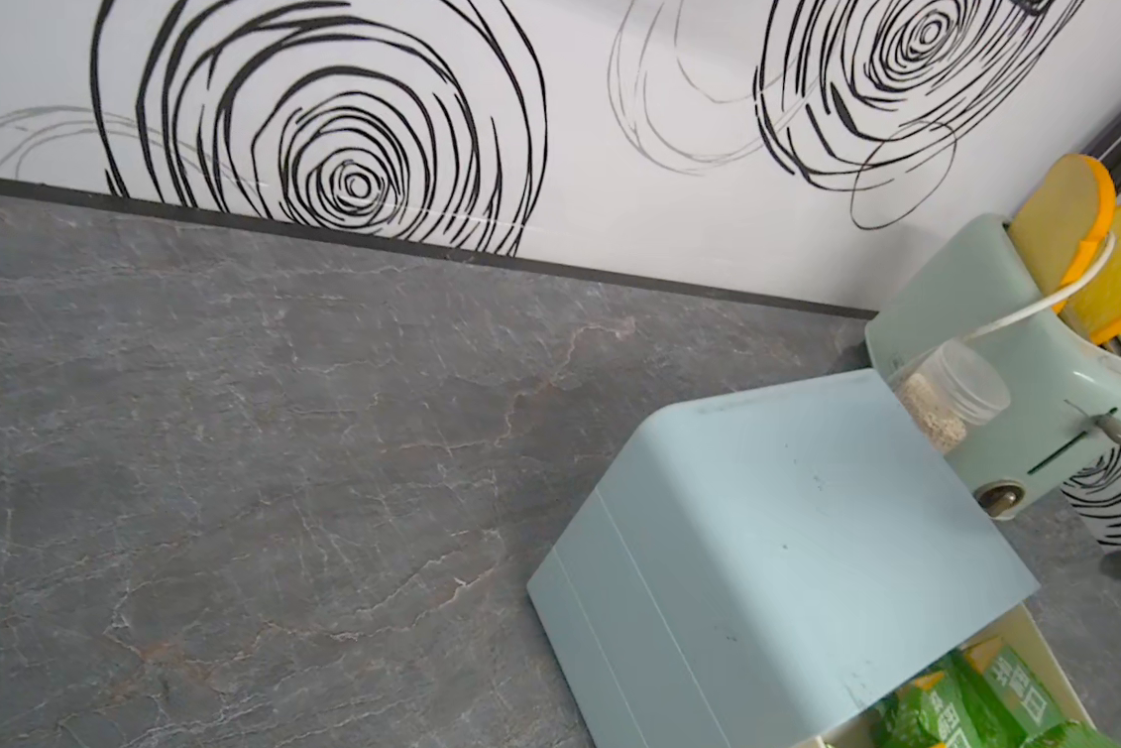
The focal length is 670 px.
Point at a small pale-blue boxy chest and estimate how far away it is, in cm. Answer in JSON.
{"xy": [786, 560], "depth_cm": 25.8}
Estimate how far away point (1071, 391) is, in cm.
50.1
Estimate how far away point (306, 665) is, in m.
0.327
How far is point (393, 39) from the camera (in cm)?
45.4
